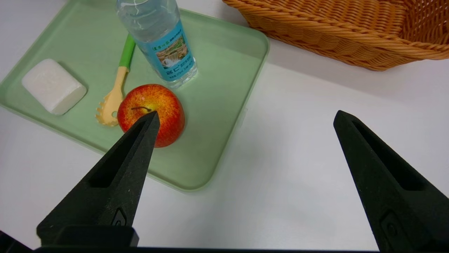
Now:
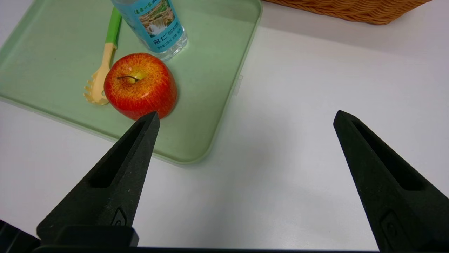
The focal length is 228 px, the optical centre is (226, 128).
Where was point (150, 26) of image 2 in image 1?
[165, 60]
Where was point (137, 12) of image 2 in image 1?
[155, 48]
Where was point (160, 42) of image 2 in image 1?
[173, 73]
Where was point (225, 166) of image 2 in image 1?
[226, 195]
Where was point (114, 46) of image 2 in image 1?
[127, 70]
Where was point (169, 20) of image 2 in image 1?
[182, 54]
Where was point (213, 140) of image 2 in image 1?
[216, 170]
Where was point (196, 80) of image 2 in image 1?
[204, 110]
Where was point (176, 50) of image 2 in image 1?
[186, 79]
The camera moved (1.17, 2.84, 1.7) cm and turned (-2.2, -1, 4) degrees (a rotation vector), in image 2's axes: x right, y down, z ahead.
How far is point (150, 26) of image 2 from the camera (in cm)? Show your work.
Match in image 1: (165, 60)
Lens distortion: small
Without the rotation = (165, 60) rotated by (2.2, 1, -4) degrees = (164, 55)
Shift in y = 55 - 26 = 29 px
Pixels from centre = 55 - 128 = -73 px
Depth = (focal length * move down - pixels from centre * move ahead) / shift = (228 * 2.84 - (-73) * 1.7) / 29 = (647.52 - (-124.1)) / 29 = 771.62 / 29 = 26.6 cm
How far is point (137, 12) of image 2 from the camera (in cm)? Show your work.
Match in image 1: (155, 48)
Lens distortion: small
Without the rotation = (155, 48) rotated by (2.2, 1, -4) degrees = (153, 44)
Shift in y = 44 - 12 = 32 px
Pixels from centre = 44 - 128 = -84 px
Depth = (focal length * move down - pixels from centre * move ahead) / shift = (228 * 2.84 - (-84) * 1.7) / 32 = (647.52 - (-142.8)) / 32 = 790.32 / 32 = 24.7 cm
